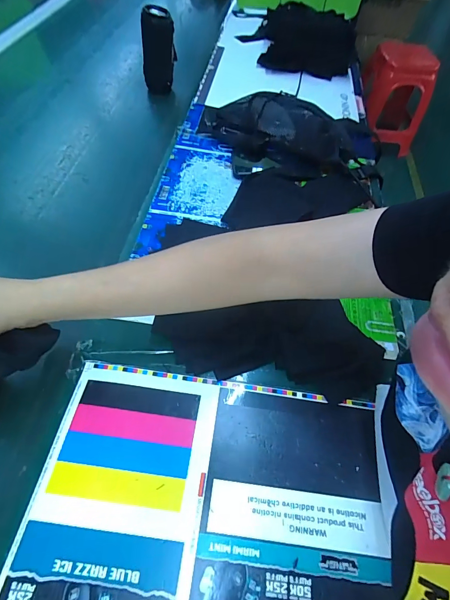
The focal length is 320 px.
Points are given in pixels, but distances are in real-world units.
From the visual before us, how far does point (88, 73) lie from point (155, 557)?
0.926 metres

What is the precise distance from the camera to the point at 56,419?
35.0 cm

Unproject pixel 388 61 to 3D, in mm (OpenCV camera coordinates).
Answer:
(711, -1033, 1327)

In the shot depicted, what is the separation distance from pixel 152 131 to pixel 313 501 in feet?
2.209

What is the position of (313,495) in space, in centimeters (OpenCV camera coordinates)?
(8.6, 18.8, 31.8)

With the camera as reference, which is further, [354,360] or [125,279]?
[354,360]

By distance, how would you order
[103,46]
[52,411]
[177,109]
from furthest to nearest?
1. [103,46]
2. [177,109]
3. [52,411]

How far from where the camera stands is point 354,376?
380mm

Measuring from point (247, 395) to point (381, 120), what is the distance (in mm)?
1661

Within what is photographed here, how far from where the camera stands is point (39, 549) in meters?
0.292

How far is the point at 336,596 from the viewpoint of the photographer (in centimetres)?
28.2

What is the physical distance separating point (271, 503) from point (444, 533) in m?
0.149

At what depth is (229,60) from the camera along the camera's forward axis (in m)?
0.803

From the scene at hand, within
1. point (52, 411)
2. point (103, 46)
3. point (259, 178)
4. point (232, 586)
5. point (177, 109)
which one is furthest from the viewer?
point (103, 46)

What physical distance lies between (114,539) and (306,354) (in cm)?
26.1

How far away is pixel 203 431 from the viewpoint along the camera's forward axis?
1.133ft

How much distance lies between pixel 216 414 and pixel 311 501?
0.121 meters

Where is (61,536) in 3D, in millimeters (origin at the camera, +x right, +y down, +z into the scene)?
(-142, 206, 298)

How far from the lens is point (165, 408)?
35.7cm

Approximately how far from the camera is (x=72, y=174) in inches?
22.00

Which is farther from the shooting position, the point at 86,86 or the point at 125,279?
the point at 86,86

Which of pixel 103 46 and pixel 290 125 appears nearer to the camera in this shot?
pixel 290 125

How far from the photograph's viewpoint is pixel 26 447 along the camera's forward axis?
34.0 centimetres
